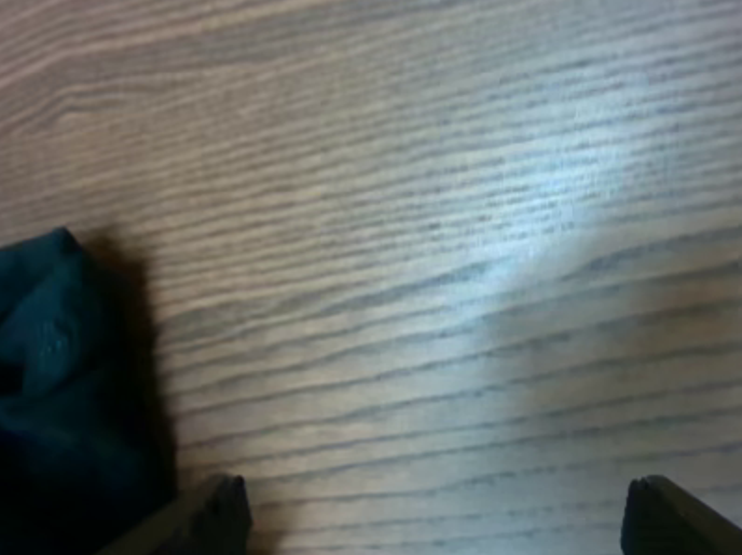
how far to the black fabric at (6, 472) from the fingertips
roughly 7.8 in
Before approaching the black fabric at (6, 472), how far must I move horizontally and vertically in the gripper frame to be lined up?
left: 6.1 in, then down: 3.1 in
